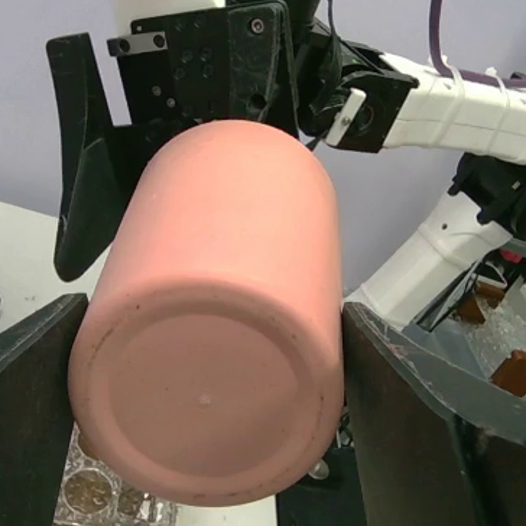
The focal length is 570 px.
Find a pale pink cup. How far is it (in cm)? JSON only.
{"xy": [207, 369], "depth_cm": 12.2}
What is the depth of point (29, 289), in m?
0.72
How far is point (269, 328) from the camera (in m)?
0.12
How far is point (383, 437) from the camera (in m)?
0.10
